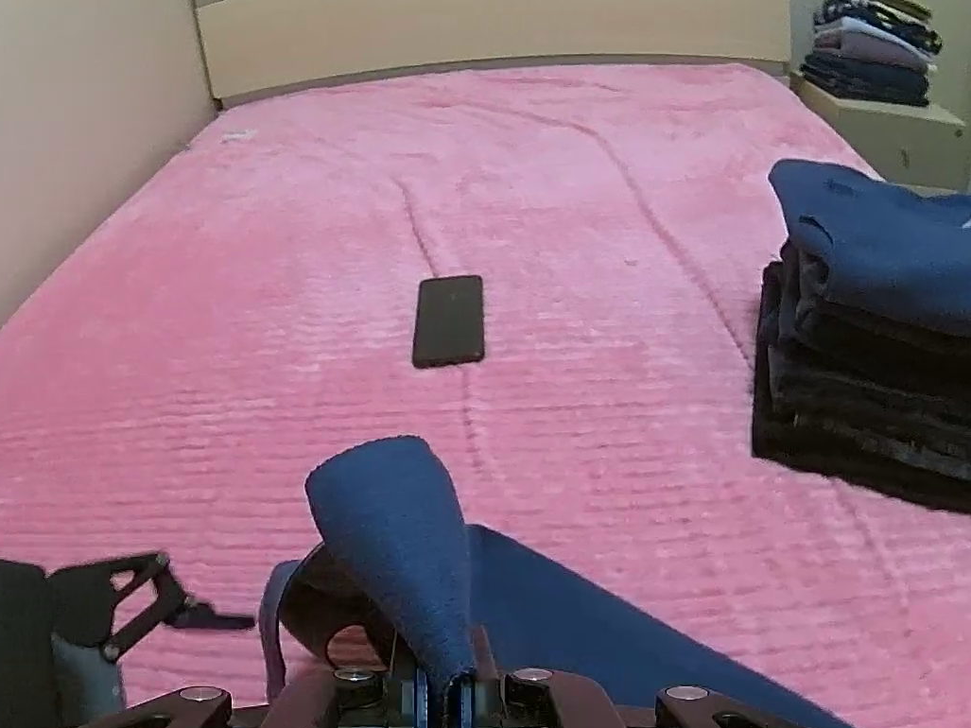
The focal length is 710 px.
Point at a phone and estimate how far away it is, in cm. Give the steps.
Location: (450, 306)
Edge pixels: (415, 322), (483, 320)
Apparent size = √((483 - 415)² + (322 - 320)²) = 68 px
Physical size ≈ 7.5 cm
Depth = focal length · physical size / apparent size = 710 · 7.5 / 68 = 78.3 cm
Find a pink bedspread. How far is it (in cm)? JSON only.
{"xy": [224, 337], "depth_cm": 81.6}
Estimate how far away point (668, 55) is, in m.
1.507
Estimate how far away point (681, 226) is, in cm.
86.8
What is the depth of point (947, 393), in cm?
47.1
